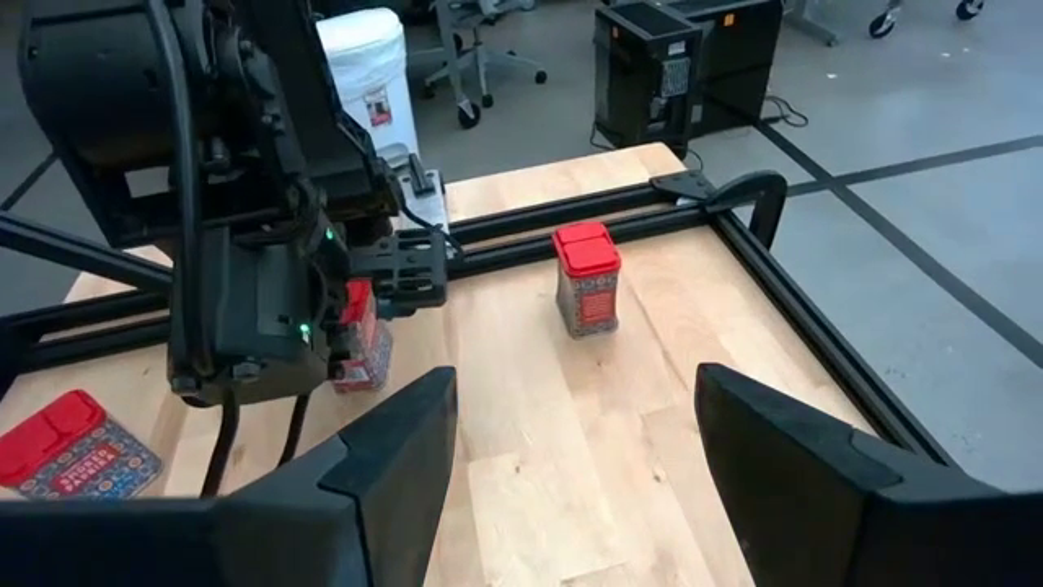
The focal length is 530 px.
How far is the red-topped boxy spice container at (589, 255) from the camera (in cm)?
47.2
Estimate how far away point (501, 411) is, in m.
0.431
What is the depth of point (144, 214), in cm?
21.3
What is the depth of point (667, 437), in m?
0.399
